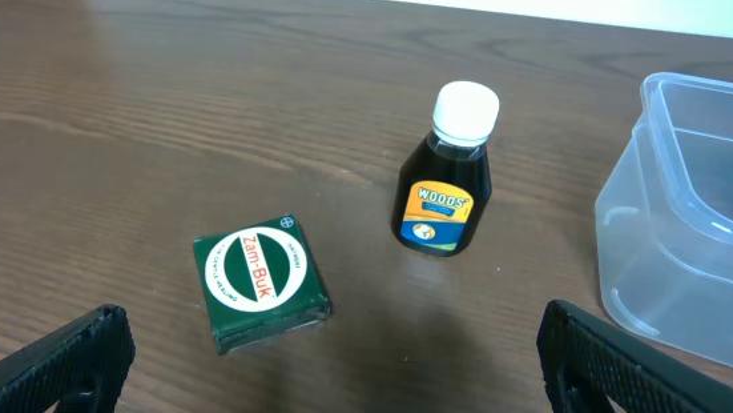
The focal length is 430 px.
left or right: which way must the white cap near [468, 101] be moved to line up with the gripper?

left

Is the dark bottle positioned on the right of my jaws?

yes

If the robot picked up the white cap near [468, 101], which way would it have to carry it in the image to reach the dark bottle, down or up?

down

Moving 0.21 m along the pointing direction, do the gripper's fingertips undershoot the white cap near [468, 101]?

no

